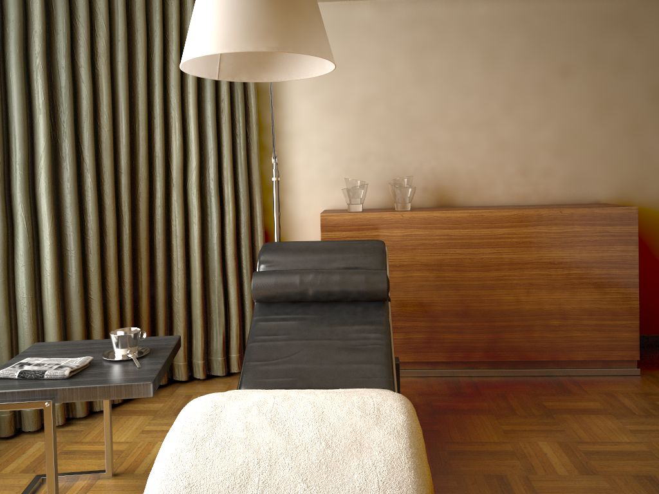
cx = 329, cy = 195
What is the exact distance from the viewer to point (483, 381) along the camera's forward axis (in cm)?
299

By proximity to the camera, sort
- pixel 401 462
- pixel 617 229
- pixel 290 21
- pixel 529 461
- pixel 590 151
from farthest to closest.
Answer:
pixel 590 151 → pixel 617 229 → pixel 529 461 → pixel 290 21 → pixel 401 462

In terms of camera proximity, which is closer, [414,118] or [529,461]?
[529,461]

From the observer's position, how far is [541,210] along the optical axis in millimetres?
3008

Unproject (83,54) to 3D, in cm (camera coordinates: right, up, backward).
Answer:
(-114, 66, -264)

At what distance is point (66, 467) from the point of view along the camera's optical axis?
219 centimetres

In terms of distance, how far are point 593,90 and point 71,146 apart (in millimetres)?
2901

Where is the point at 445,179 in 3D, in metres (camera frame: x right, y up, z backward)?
(0.71, 0.10, -3.47)

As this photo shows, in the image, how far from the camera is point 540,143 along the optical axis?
3.43 metres

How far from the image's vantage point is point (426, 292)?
10.0 ft

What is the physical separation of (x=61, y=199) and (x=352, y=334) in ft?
4.78

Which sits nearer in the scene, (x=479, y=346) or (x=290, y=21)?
(x=290, y=21)

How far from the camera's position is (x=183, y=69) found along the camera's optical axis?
5.46ft

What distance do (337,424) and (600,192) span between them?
2.68 meters

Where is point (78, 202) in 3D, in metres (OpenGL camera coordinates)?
(-1.19, -0.03, -2.69)

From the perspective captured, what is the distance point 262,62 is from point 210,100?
1311 mm

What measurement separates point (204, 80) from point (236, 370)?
1.61 m

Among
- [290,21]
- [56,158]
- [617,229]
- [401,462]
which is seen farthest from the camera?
[617,229]

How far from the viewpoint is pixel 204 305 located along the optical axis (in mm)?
3150

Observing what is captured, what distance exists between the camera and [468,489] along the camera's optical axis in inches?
77.1

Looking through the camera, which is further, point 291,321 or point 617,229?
point 617,229

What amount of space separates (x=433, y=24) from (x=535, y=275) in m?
1.59

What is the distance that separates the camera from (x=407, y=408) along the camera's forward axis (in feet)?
4.66
